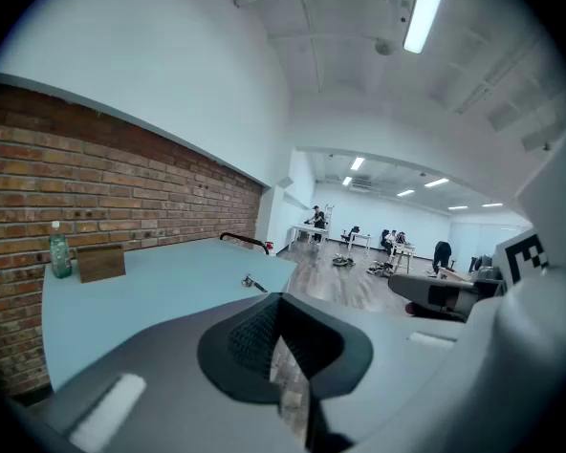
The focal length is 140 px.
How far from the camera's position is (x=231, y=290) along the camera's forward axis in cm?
56.1

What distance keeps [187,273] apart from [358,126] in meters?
2.52

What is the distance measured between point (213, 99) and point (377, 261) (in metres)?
5.61

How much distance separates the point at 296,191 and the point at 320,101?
2037 mm

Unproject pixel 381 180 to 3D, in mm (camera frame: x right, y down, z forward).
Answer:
(4173, -1923, 5234)

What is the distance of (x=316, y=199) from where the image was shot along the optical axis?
250.72 inches

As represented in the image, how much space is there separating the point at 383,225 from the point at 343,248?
86.78 inches

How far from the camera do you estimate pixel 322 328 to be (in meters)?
0.07

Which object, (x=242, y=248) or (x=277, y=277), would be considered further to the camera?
(x=242, y=248)

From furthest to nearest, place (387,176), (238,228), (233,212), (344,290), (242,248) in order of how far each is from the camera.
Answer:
1. (387,176)
2. (344,290)
3. (238,228)
4. (233,212)
5. (242,248)

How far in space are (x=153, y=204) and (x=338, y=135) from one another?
7.418 feet

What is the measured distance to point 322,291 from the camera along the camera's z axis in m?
2.09

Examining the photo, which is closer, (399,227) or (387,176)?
(387,176)

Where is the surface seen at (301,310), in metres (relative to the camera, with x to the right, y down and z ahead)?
(0.012, 0.055, 0.087)

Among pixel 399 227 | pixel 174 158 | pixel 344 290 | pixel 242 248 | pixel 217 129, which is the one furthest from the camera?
pixel 399 227

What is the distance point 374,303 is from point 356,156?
2.25 m

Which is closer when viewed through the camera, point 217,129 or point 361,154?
point 217,129

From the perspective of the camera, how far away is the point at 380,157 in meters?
1.72

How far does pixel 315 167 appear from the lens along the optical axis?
5237mm

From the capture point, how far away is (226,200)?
1.31 metres

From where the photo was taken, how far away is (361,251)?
555.9 centimetres

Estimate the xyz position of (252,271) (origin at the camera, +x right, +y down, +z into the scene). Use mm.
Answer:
(-165, 252, 767)

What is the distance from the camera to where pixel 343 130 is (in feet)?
5.77
